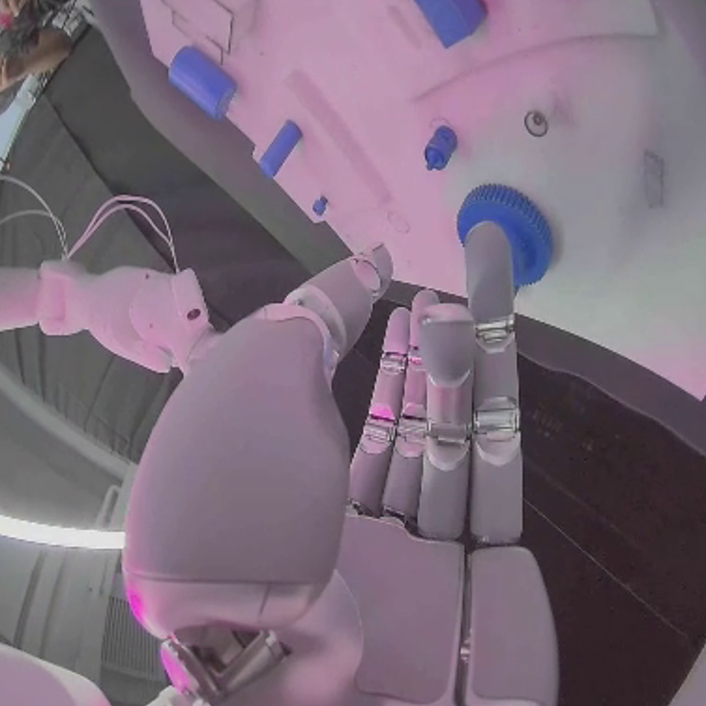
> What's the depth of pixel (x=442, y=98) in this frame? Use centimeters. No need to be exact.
That's 10cm.
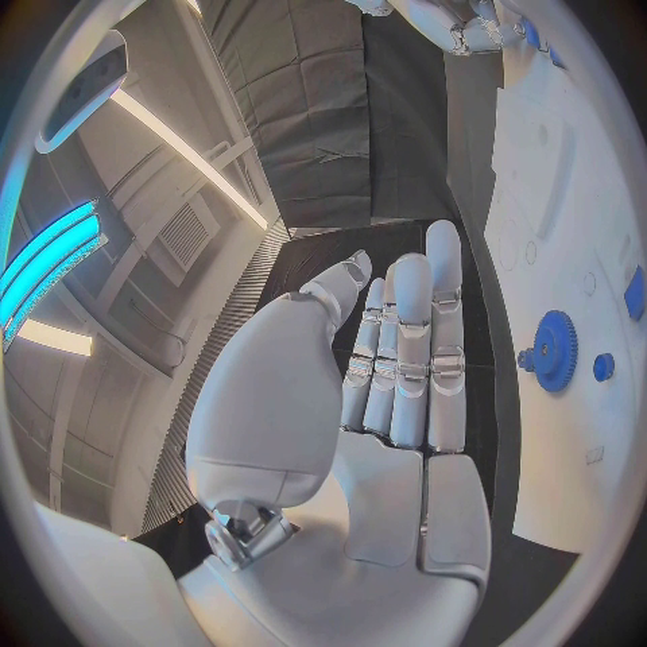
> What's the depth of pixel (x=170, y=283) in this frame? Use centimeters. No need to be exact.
That's 124cm.
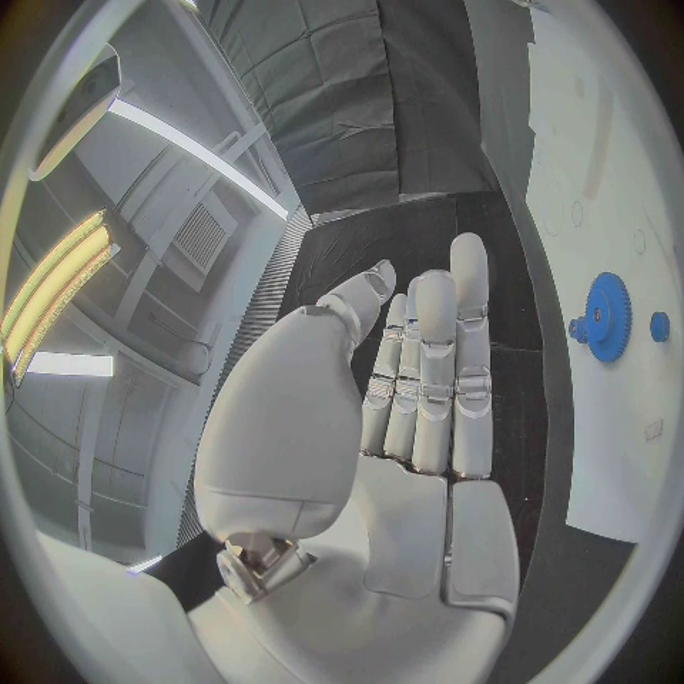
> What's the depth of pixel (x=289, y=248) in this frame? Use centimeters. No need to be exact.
That's 132cm.
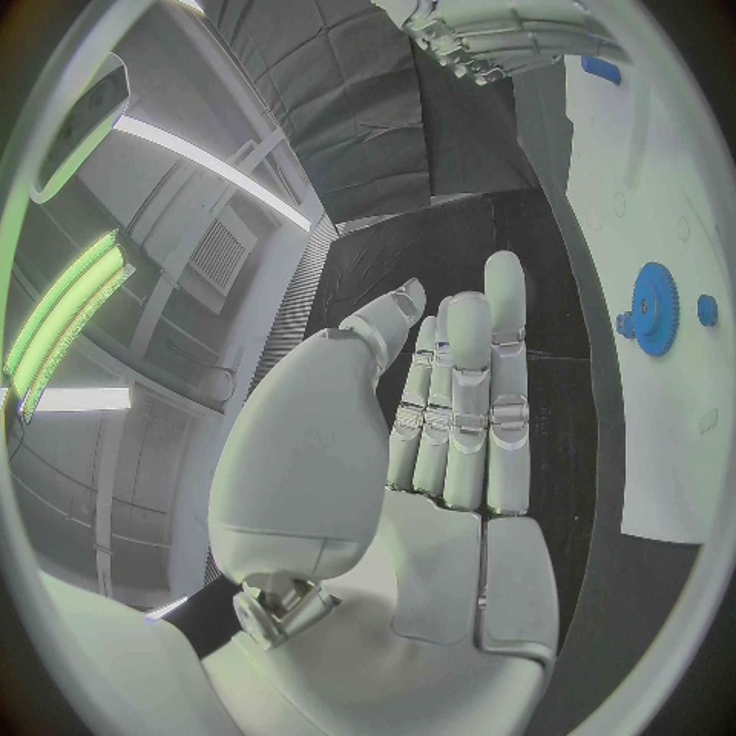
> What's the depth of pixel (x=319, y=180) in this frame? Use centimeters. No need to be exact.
That's 98cm.
